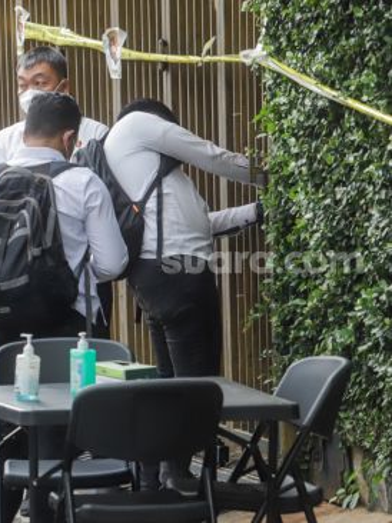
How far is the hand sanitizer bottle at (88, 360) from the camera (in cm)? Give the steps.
Edges: (86, 338), (88, 386)
True span ≈ 17.8 cm
Span in the image = √((88 - 86)² + (386 - 338)²) = 48 px
Focal length ≈ 2920 px
Depth = focal length × true span / span in the image = 2920 × 17.8 / 48 = 1082.8 cm
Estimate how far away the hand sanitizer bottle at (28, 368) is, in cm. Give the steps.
Edges: (28, 333), (25, 401)
True span ≈ 25.2 cm
Span in the image = √((28 - 25)² + (401 - 333)²) = 68 px
Depth = focal length × true span / span in the image = 2920 × 25.2 / 68 = 1082.1 cm
